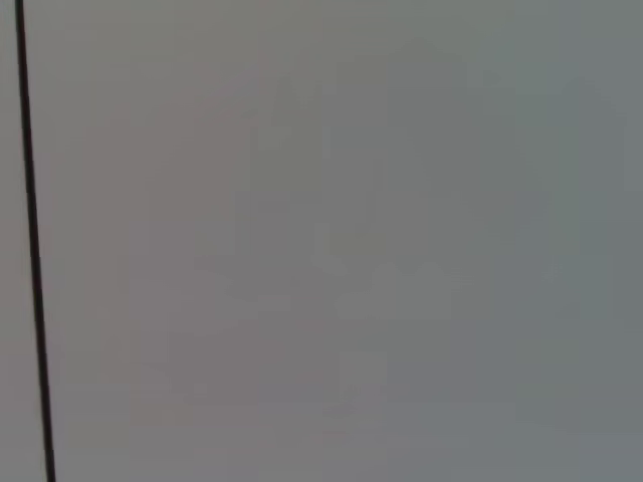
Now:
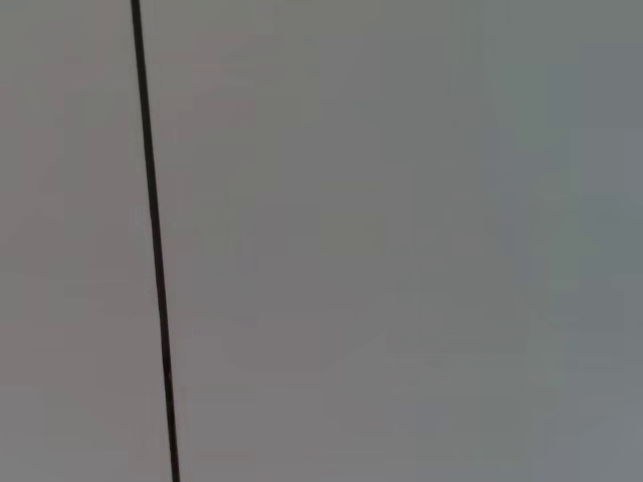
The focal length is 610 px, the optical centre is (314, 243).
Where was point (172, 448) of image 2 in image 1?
out of view
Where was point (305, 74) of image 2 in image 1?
[201, 193]
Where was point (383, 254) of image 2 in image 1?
[283, 373]
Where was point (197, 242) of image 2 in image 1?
[83, 365]
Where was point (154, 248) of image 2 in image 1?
[36, 372]
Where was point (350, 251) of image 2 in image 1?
[248, 371]
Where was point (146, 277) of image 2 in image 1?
[26, 404]
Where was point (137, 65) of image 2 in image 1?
[23, 183]
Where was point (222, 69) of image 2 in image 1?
[114, 188]
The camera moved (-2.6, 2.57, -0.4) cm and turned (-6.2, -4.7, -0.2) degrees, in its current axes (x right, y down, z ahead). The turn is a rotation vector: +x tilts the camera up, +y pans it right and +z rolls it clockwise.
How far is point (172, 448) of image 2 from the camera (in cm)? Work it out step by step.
Match in image 1: out of view, so can't triangulate
Estimated depth: about 32.9 cm
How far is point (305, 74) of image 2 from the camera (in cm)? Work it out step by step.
Match in image 1: (201, 193)
Lens distortion: small
Without the rotation = (201, 193) rotated by (6.2, 4.7, 0.2) degrees = (251, 126)
Shift in x = 251 - 305 = -54 px
Pixels from centre = 251 - 314 = -63 px
Depth = (focal length * move right - pixels from centre * move ahead) / shift = (610 * (-2.6) - (-63) * (-0.4)) / (-54) = (-1586 - 25.2) / (-54) = -1611.2 / (-54) = 29.8 cm
